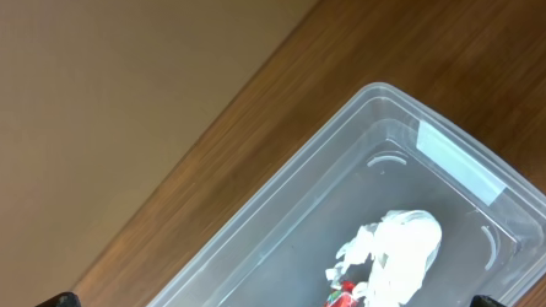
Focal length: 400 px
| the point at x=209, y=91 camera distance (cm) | 47.1 |
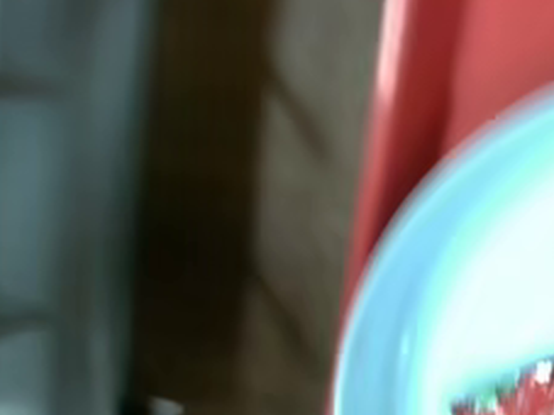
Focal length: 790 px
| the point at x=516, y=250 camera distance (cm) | 18.2 |
